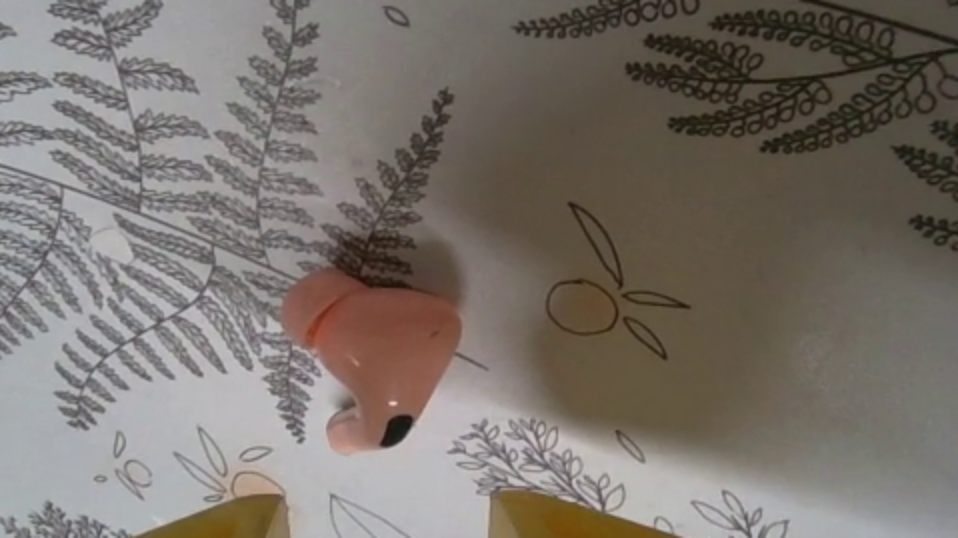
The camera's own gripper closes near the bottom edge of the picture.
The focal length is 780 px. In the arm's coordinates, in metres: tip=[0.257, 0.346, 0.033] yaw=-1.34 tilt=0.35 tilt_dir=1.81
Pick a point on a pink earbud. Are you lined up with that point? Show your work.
Pink earbud: pixel (385, 339)
Going straight down, the gripper lands at: (437, 422)
Gap right in the image ≈ -0.003 m
Gap up in the image ≈ 0.021 m
Image right, in the arm's axes = (cos(yaw), sin(yaw)) = (cos(-1.34), sin(-1.34)) = (0.229, -0.973)
Image up, in the arm's axes = (-sin(yaw), cos(yaw)) = (0.973, 0.229)
Move = gap right * image right + gap up * image up = -0.003 * (0.229, -0.973) + 0.021 * (0.973, 0.229) = (0.020, 0.008) m
Target = tip + move = (0.257, 0.346) + (0.020, 0.008) = (0.277, 0.354) m
Length of the move = sqrt(0.020^2 + 0.008^2) = 0.022 m
Lined up (within 0.02 m)? 0.022 >= 0.02, so no
